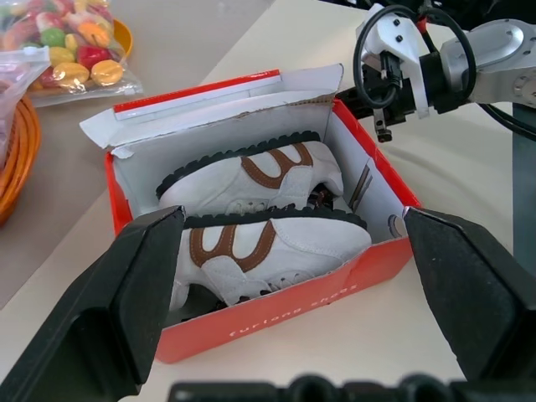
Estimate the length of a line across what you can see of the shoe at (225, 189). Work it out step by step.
True size ≈ 14.1 cm
Edges: (160, 206), (335, 161)
Size in the image = √((335 - 160)² + (206 - 161)²) = 181 px
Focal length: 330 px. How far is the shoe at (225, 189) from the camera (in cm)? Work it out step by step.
Distance = focal length · true size / size in the image = 330 · 14.1 / 181 = 25.7 cm
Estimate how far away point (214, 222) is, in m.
0.226
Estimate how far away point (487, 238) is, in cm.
7.2
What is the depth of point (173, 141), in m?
0.252
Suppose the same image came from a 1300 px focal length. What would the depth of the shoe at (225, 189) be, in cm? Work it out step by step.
Distance = focal length · true size / size in the image = 1300 · 14.1 / 181 = 101.3 cm
